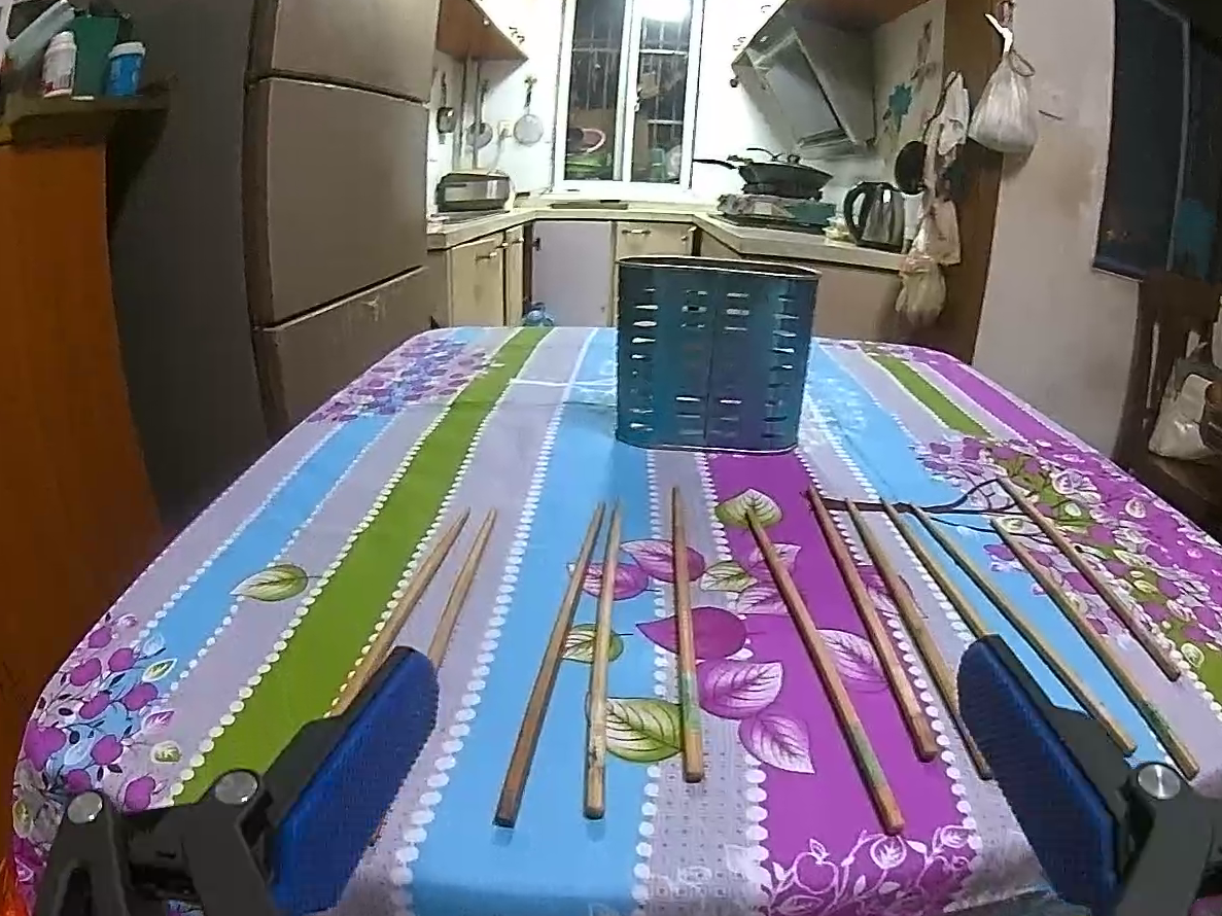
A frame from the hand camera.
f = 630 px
the blue perforated utensil holder physical width:
6 inches.
depth at the tall fridge:
28 inches.
camera range to the blue perforated utensil holder:
18 inches.
